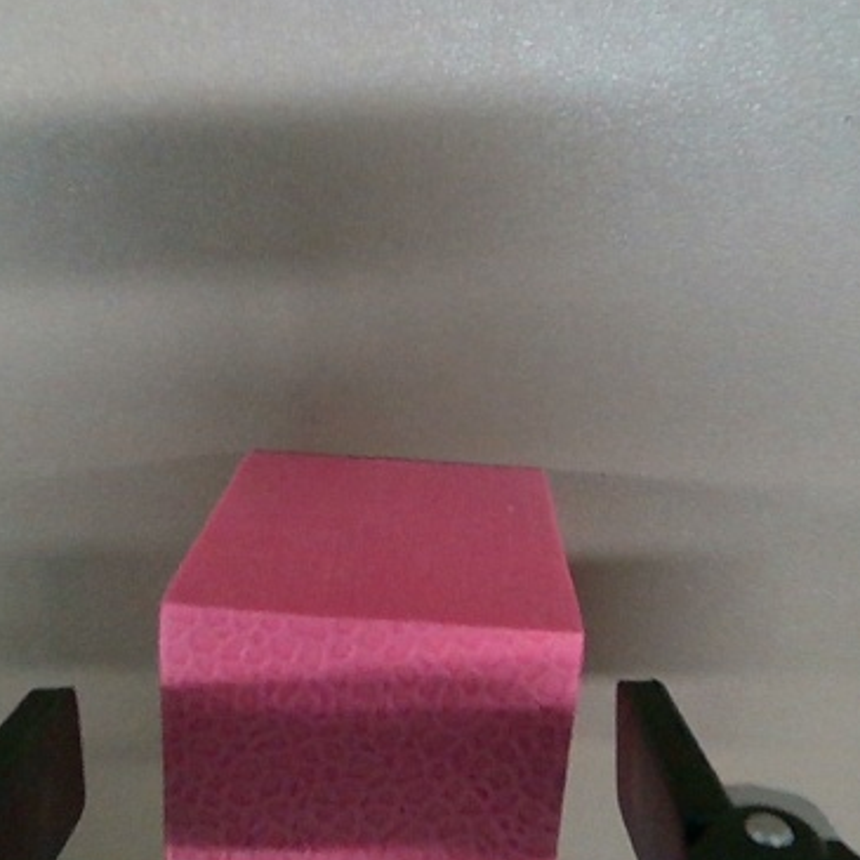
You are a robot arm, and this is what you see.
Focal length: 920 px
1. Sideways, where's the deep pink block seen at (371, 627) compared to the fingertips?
right: 0.5 cm
